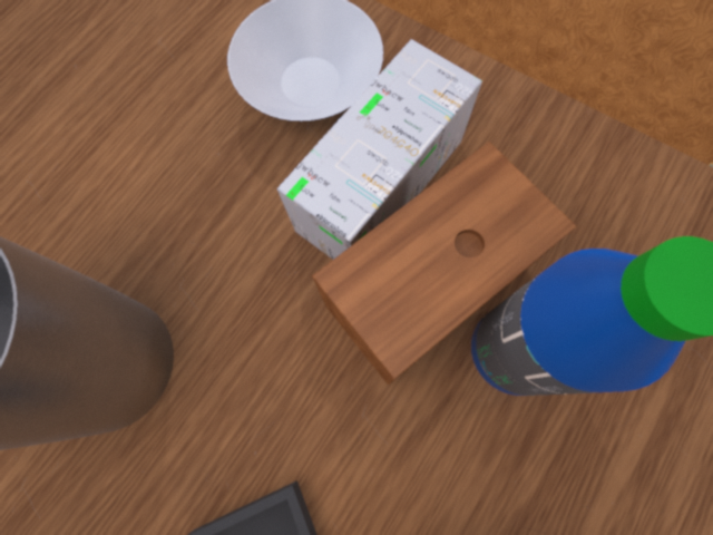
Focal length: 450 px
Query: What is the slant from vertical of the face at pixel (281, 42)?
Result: 49 degrees
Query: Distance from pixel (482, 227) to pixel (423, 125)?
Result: 7.5 centimetres
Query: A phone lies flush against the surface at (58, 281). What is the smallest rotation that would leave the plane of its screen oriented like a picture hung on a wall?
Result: 0 degrees
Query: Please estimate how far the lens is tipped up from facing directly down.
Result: 17 degrees
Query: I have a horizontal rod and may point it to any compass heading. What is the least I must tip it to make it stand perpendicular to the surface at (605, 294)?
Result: 26 degrees
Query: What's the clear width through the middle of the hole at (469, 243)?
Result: 1.6 centimetres
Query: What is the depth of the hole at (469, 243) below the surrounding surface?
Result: 0.5 centimetres
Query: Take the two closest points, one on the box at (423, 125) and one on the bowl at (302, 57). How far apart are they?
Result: 1.5 centimetres
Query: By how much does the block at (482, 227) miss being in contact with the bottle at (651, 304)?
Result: 0.6 centimetres
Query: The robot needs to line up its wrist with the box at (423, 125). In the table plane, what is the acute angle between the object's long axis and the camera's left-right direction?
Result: 52 degrees
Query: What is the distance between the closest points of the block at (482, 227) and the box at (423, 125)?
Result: 0.5 centimetres
